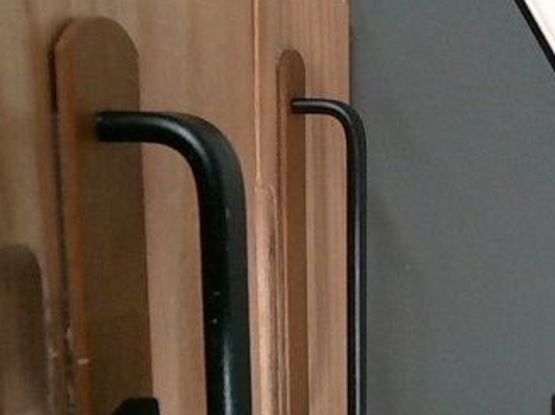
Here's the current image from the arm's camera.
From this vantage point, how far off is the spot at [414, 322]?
42.9 cm
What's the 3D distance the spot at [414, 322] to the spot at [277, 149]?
19.7 cm
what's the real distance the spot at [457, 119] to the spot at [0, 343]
31.8 cm
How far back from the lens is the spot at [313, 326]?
34.9 cm
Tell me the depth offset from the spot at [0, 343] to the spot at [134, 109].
3.3 cm
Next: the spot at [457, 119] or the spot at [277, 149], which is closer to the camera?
the spot at [277, 149]
